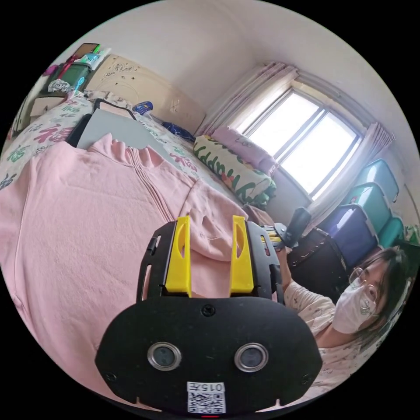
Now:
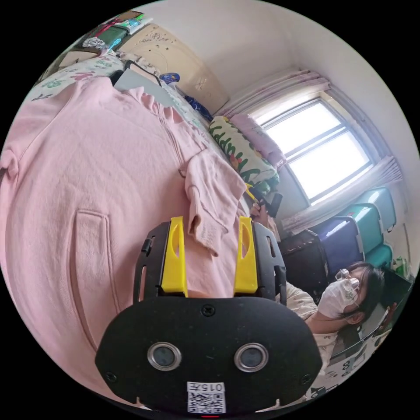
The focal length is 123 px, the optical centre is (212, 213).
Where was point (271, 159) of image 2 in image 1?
[263, 168]
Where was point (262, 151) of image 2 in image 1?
[252, 162]
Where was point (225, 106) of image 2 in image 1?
[204, 122]
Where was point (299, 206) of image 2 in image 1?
[300, 205]
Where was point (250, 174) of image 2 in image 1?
[246, 190]
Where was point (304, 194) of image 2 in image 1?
[303, 191]
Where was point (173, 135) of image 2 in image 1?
[154, 189]
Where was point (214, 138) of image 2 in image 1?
[201, 160]
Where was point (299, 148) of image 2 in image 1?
[286, 145]
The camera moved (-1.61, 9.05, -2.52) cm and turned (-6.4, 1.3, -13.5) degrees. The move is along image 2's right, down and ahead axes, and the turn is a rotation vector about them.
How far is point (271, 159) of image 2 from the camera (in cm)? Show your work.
Same point in image 1: (263, 168)
Lens distortion: too large to triangulate
Depth by eye ≈ 92.1 cm
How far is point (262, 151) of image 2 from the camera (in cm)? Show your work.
Same point in image 1: (252, 162)
Lens distortion: too large to triangulate
Depth by eye ≈ 93.6 cm
